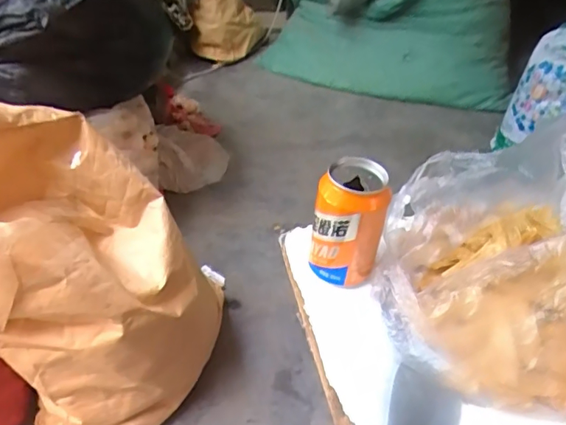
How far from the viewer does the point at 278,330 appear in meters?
1.118

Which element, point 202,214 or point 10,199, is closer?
point 10,199

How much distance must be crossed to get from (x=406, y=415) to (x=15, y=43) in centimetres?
115.4

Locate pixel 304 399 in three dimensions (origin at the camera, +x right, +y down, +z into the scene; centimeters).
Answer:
(4.0, 35.5, 98.1)

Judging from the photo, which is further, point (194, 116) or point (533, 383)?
point (194, 116)

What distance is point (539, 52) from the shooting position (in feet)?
5.690

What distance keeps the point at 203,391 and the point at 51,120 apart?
572 mm

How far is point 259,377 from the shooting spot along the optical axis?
1.034 m

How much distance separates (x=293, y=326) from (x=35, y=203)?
57.0 cm

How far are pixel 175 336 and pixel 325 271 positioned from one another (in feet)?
1.288

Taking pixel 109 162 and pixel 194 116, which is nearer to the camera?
pixel 109 162

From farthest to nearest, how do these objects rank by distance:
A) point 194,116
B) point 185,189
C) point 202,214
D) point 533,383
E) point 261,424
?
point 194,116 > point 185,189 > point 202,214 > point 261,424 > point 533,383

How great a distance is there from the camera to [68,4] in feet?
4.238

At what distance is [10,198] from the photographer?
797 millimetres

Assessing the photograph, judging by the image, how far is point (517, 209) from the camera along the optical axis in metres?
0.531

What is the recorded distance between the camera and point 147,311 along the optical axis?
74.9 cm

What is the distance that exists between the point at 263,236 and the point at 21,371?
762mm

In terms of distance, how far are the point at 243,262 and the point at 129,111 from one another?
0.480m

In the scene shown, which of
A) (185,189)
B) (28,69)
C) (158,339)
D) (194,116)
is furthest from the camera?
(194,116)

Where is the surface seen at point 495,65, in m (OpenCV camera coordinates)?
(0.975, -0.674, 2.370)

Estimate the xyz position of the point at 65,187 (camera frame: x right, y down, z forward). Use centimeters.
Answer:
(-35.2, -4.0, 83.7)

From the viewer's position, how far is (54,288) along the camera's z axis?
679 mm

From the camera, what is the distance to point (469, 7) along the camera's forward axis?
2.413 meters
